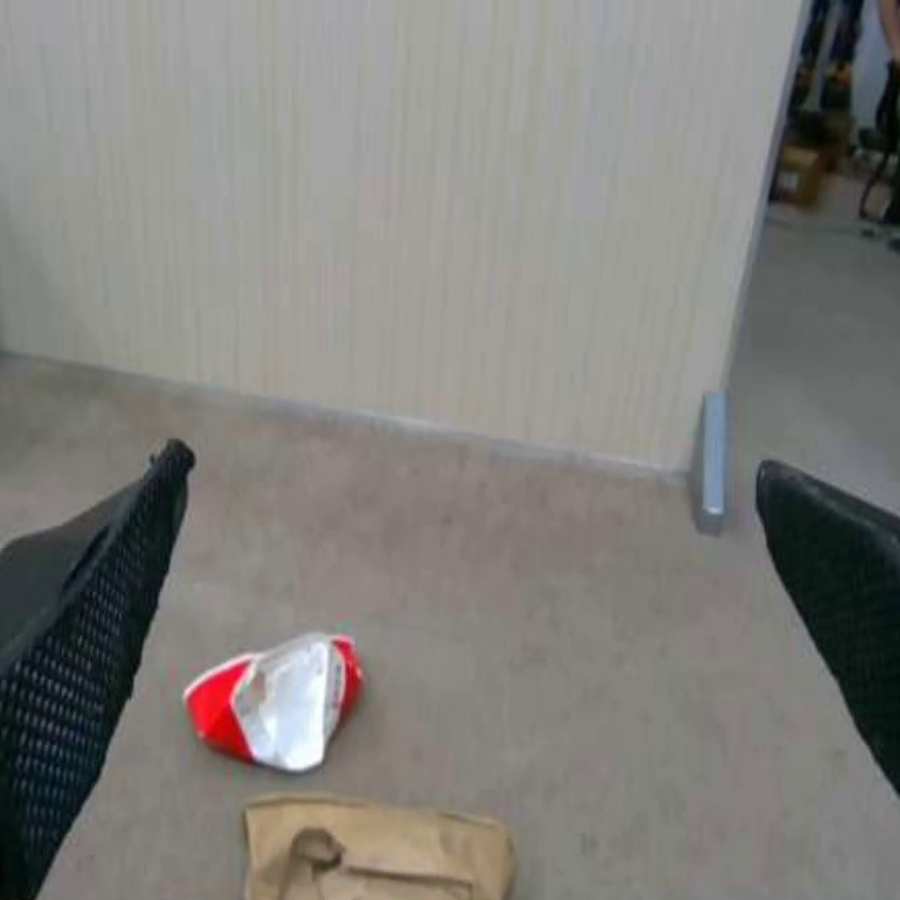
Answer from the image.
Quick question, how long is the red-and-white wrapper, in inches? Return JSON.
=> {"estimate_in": 5.8}
